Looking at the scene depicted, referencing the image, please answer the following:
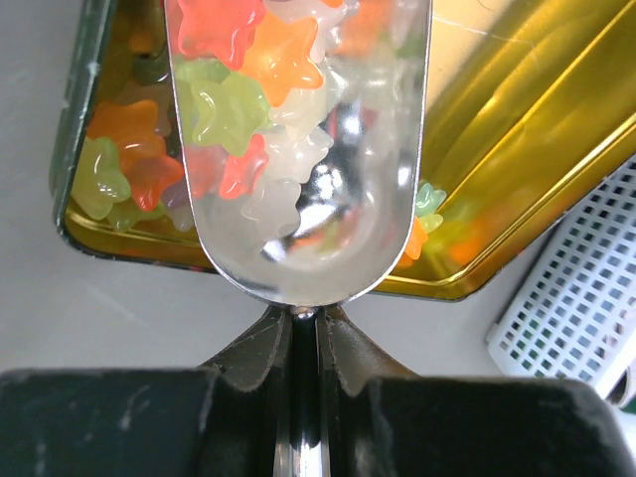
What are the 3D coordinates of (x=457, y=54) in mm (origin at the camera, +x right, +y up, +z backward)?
(72, 97, -199)

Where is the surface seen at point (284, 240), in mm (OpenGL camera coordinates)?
(-9, 0, -103)

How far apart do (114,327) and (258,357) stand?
13.0cm

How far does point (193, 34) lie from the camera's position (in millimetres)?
92

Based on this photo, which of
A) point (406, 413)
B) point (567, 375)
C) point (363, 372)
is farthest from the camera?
point (567, 375)

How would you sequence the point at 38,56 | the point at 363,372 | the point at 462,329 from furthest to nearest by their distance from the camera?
the point at 462,329
the point at 38,56
the point at 363,372

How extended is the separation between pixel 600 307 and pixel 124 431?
13.43 inches

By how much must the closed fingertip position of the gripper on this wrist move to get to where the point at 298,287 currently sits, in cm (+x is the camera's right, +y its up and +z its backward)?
(-0.2, 0.8, 4.3)

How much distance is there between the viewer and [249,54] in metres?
0.094

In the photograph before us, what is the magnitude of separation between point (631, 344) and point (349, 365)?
27.8cm

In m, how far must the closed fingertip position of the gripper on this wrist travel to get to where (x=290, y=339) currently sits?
0.056

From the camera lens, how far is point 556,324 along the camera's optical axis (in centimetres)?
31.0

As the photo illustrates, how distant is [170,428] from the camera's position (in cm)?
3.1

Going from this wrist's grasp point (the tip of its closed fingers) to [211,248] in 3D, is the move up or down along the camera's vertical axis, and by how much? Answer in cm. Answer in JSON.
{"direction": "up", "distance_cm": 1.8}

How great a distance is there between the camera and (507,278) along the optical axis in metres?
0.346

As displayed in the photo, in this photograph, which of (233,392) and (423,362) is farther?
(423,362)

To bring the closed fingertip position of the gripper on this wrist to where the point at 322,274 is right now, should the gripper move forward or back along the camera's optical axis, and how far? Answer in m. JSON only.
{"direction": "back", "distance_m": 0.043}

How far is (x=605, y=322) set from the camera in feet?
0.915

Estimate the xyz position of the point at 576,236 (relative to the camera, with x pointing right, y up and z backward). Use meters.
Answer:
(0.216, 0.005, -0.322)

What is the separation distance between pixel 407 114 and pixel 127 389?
0.291 feet

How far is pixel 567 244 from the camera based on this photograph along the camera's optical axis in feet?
1.071

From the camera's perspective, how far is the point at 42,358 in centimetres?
16.9

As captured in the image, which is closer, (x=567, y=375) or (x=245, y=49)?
(x=245, y=49)

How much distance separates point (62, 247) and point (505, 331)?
344 mm

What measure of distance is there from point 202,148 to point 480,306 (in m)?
0.311

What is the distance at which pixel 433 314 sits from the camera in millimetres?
310

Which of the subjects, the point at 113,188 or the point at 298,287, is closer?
the point at 298,287
